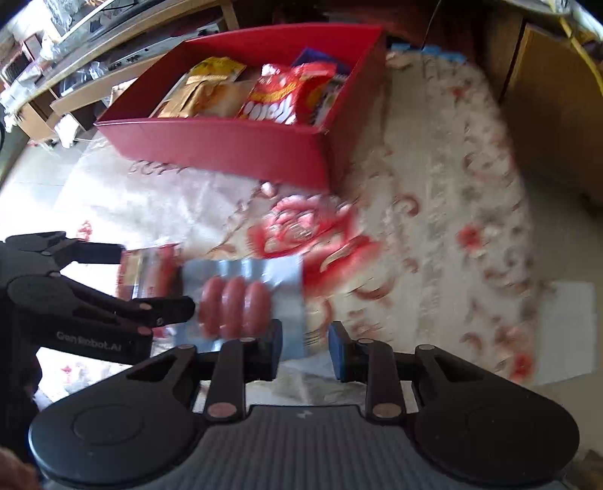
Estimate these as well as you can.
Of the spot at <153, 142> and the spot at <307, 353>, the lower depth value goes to the spot at <307, 353>.
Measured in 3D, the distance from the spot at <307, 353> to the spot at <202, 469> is 0.138m.
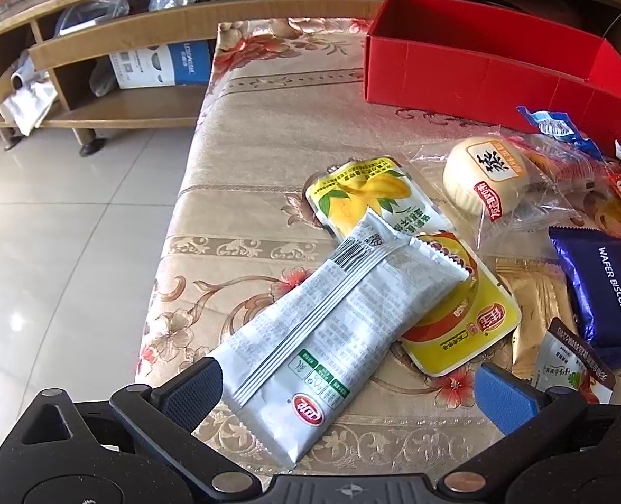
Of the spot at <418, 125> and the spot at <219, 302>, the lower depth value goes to the spot at <219, 302>.
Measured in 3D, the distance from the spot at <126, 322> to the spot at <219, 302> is 0.394m.
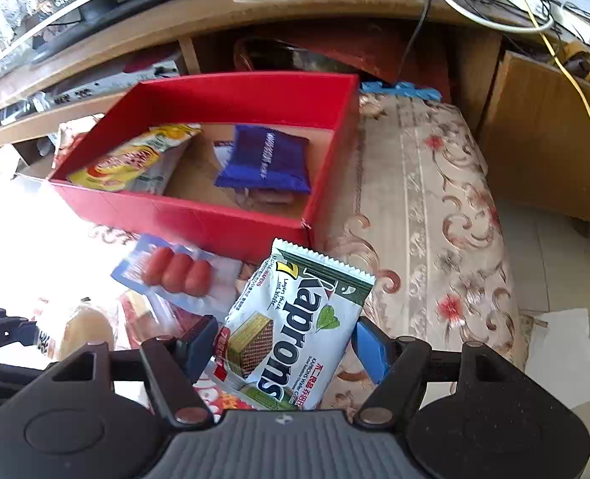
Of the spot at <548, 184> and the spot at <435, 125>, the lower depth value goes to the spot at <435, 125>.
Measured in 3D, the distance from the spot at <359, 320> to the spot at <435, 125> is 0.266m.
